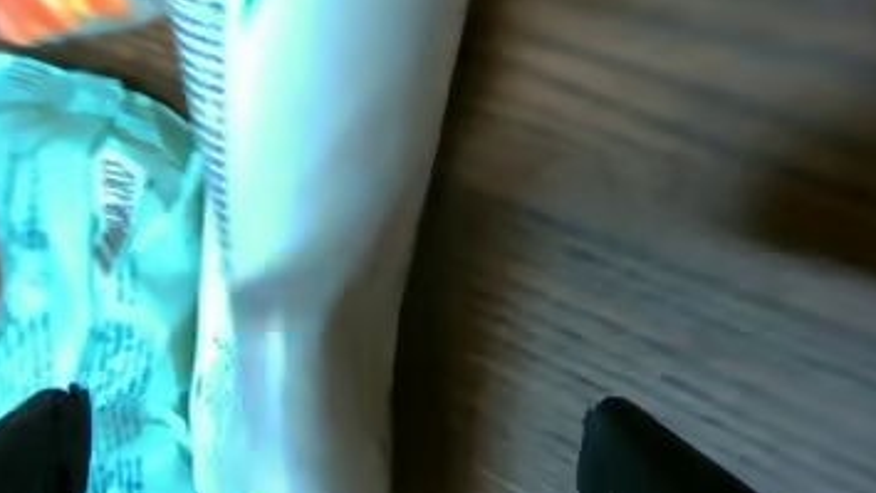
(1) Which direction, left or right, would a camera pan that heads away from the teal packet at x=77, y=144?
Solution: right
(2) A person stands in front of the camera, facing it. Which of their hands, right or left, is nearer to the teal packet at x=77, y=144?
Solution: right
